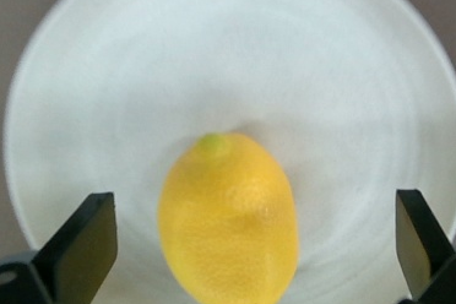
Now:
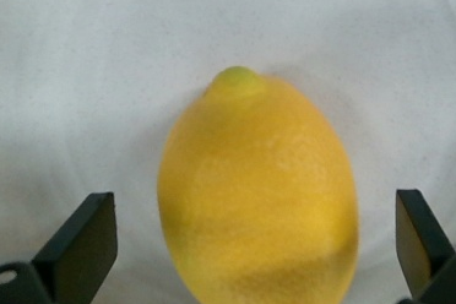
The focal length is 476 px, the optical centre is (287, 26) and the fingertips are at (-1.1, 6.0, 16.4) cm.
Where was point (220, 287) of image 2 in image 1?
[197, 283]
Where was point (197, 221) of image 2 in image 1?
[180, 241]
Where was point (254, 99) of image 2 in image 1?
[220, 160]
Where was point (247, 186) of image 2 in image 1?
[212, 221]
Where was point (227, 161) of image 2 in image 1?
[200, 204]
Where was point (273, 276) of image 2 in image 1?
[231, 278]
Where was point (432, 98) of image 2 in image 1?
[364, 145]
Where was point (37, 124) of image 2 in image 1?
[75, 159]
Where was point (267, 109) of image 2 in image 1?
[229, 167]
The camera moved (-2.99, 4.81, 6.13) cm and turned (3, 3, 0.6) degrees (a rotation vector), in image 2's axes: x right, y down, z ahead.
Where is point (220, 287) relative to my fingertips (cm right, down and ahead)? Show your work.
Match in image 1: (197, 283)
Lens distortion: small
Without the rotation = (197, 283) rotated by (-3, -3, -0.6) degrees = (171, 320)
Parallax in x = 171 − 220 = -49 px
Pixels from centre = 171 − 287 = -116 px
Depth = (focal length × move right − pixels from centre × move ahead) / parallax = (476 × (-2.99) − (-116) × 6.13) / (-49) = (-1423.24 − (-711.08)) / (-49) = -712.16 / (-49) = 14.5 cm
Right of the camera = (x − centre x) × depth / focal length = (220 − 287) × 14.5 / 476 = -2.0 cm
Down from the camera = (y − centre y) × depth / focal length = (287 − 26) × 14.5 / 476 = 8.0 cm
Offset = (right, down, depth) − fingertips = (-2.0, 8.0, 14.5) − (-1.1, 6.0, 16.4) = (-0.9, 2.0, -1.9) cm
Is that point where the fingertips would close? no
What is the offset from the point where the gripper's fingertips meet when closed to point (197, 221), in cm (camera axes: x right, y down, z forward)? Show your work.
Match in image 1: (180, 241)
Lens distortion: small
Without the rotation = (180, 241) rotated by (-3, -3, -0.6) degrees = (153, 276)
Parallax in y = 276 − 221 = 55 px
Pixels from centre = 276 − 26 = 250 px
Depth = (focal length × move down − pixels from centre × move ahead) / parallax = (476 × 4.81 − 250 × 6.13) / 55 = (2289.56 − 1532.5) / 55 = 757.06 / 55 = 13.8 cm
Right of the camera = (x − centre x) × depth / focal length = (197 − 287) × 13.8 / 476 = -2.6 cm
Down from the camera = (y − centre y) × depth / focal length = (221 − 26) × 13.8 / 476 = 5.7 cm
Offset = (right, down, depth) − fingertips = (-2.6, 5.7, 13.8) − (-1.1, 6.0, 16.4) = (-1.5, -0.3, -2.6) cm
Is that point where the fingertips would close? maybe
